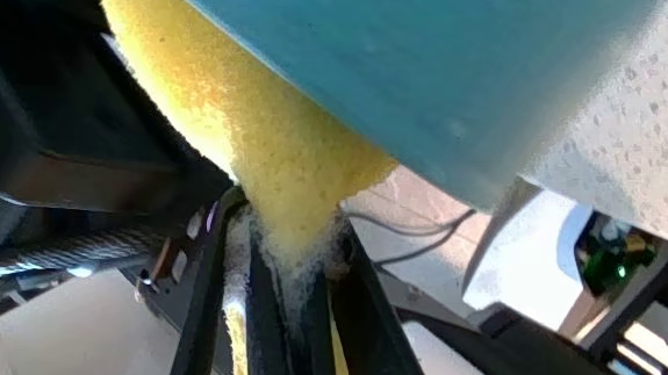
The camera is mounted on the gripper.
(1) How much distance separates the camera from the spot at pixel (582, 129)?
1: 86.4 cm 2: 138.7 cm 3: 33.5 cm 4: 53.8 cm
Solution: 3
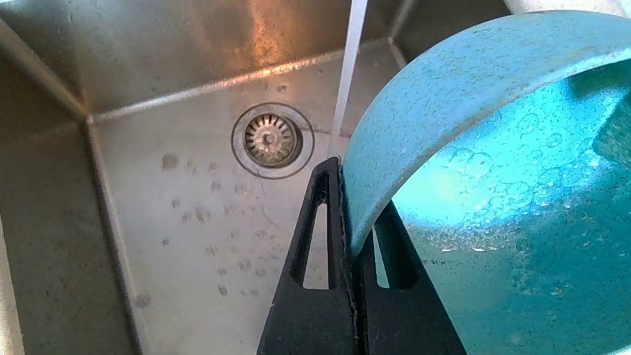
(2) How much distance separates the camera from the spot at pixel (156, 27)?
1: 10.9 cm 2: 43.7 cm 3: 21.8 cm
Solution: 2
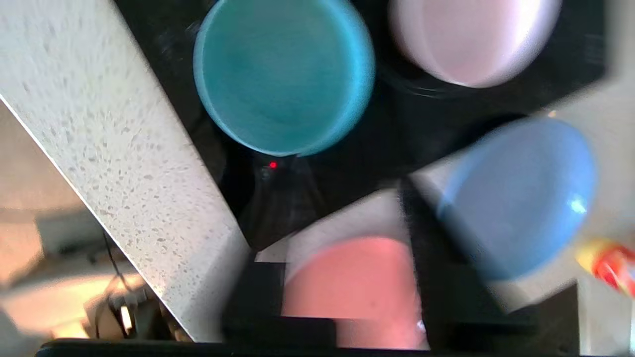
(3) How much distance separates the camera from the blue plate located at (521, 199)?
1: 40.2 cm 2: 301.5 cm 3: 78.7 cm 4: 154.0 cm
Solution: 1
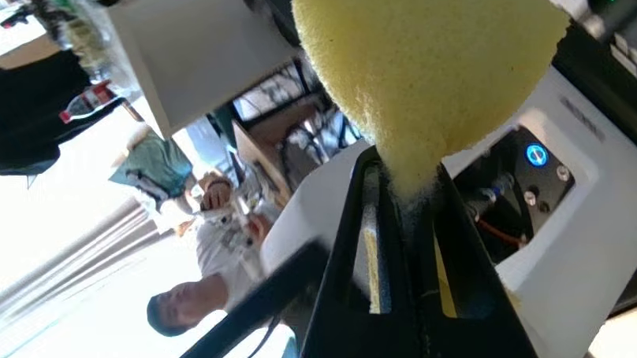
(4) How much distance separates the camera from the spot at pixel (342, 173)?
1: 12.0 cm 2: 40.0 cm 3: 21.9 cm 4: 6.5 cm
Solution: 3
